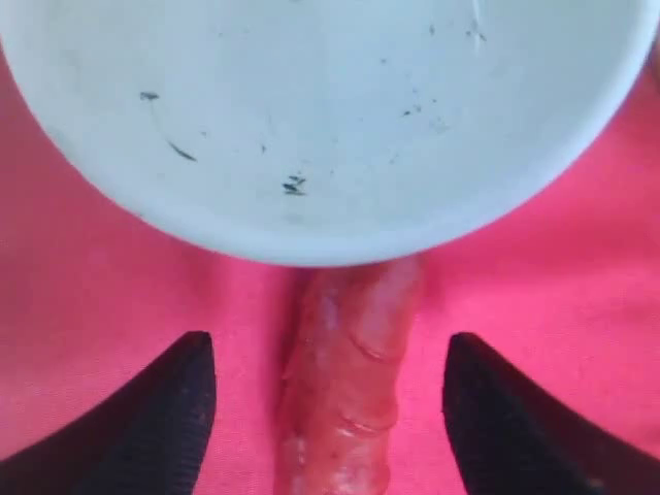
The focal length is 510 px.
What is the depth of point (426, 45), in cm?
14.1
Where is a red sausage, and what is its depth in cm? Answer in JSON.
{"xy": [337, 411], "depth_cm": 11.4}
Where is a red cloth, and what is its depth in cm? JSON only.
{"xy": [555, 284], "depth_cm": 14.1}
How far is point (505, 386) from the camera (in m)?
0.09
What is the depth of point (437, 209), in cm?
9.7
